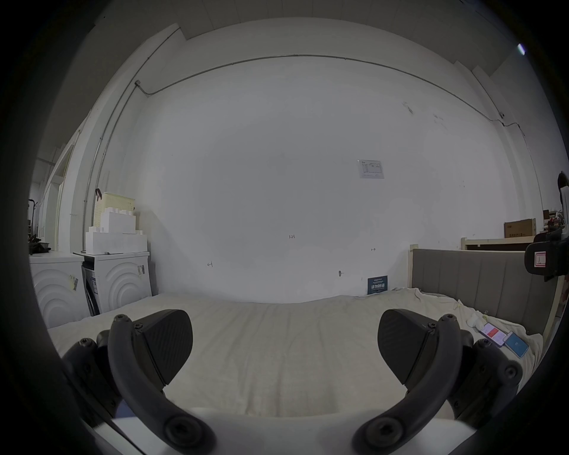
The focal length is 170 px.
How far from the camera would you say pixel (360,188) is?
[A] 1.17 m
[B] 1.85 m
A
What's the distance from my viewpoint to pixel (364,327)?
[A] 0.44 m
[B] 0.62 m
B
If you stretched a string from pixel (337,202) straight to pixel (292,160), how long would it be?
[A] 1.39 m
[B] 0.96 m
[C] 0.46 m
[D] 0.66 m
C
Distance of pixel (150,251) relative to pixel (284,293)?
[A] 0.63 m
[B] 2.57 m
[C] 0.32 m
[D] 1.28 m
D
